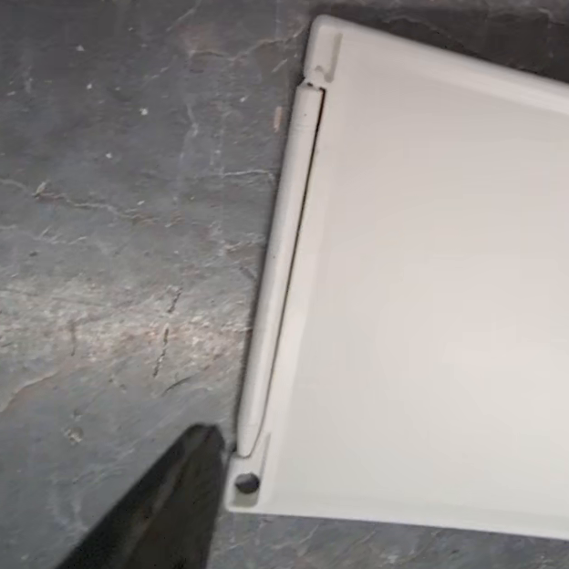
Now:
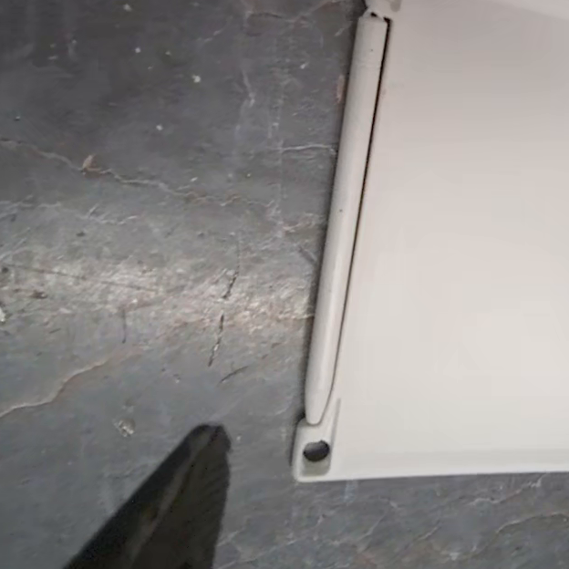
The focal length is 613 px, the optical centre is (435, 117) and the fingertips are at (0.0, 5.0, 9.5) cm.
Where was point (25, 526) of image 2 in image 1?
out of view
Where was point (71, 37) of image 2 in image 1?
[28, 75]
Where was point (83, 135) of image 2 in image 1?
[37, 163]
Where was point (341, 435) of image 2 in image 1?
[270, 469]
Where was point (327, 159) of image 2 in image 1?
[266, 184]
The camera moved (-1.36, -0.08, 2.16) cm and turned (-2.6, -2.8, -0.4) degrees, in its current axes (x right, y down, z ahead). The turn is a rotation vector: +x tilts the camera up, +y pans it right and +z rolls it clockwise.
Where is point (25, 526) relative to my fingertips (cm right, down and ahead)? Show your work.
Match in image 1: out of view, so can't triangulate
Estimated depth ≈ 16.5 cm
Right of the camera ≈ -11.1 cm
Down from the camera ≈ 10.3 cm
Offset = (right, down, depth) - fingertips = (-11.1, 10.3, 16.5) - (0.0, 5.0, 9.5) = (-11.1, 5.3, 7.0) cm
Between the fingers? no
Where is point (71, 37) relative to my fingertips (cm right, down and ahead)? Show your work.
Match in image 1: (28, 75)
Lens distortion: small
With the camera's turn undone = (28, 75) rotated by (2.6, 2.8, 0.4) degrees = (69, 46)
Parallax in y = 46 - 37 = 9 px, too small to triangulate
Estimated depth ≈ 14.7 cm
Right of the camera = (x - centre x) × depth / focal length = (71 - 435) × 14.7 / 613 = -8.7 cm
Down from the camera = (y - centre y) × depth / focal length = (37 - 117) × 14.7 / 613 = -1.9 cm
Offset = (right, down, depth) - fingertips = (-8.7, -1.9, 14.7) - (0.0, 5.0, 9.5) = (-8.7, -6.9, 5.2) cm
Between the fingers? no
